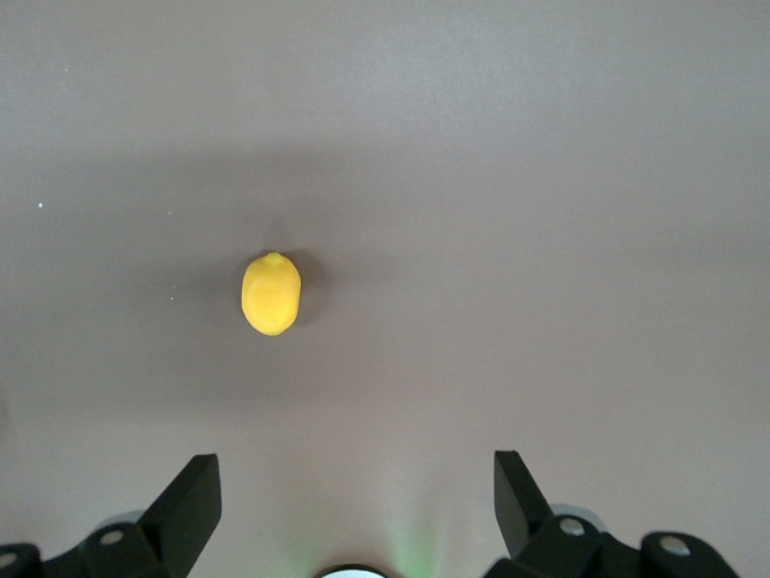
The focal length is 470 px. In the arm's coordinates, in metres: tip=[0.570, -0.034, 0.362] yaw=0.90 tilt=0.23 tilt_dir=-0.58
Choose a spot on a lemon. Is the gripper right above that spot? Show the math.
Lemon: pixel (271, 277)
Where the gripper would land: (366, 231)
Gap right in the image ≈ -0.095 m
Gap up in the image ≈ -0.031 m
Image right, in the arm's axes = (cos(yaw), sin(yaw)) = (cos(0.90), sin(0.90)) = (0.622, 0.783)
Image up, in the arm's axes = (-sin(yaw), cos(yaw)) = (-0.783, 0.622)
Move = gap right × image right + gap up × image up = -0.095 × (0.622, 0.783) + (-0.031) × (-0.783, 0.622) = (-0.035, -0.094) m
Goal = tip + move = (0.570, -0.034) + (-0.035, -0.094) = (0.535, -0.128) m
Length of the move = √((-0.035)² + (-0.094)²) = 0.100 m
Lined up (within 0.02 m)? 0.100 ≥ 0.02, so no
